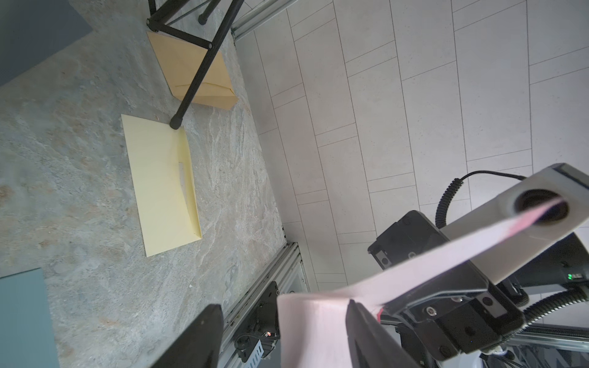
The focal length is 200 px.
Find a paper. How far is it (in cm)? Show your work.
Location: (158, 150)
Edges: (133, 186), (192, 175)
Span in the image = √((192 - 133)² + (186 - 175)²) = 60 px
Actual span ≈ 10.6 cm
Distance = focal length × actual span / span in the image = 200 × 10.6 / 60 = 35.3 cm
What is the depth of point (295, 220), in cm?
79.0
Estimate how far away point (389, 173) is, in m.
0.618
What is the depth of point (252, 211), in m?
0.587
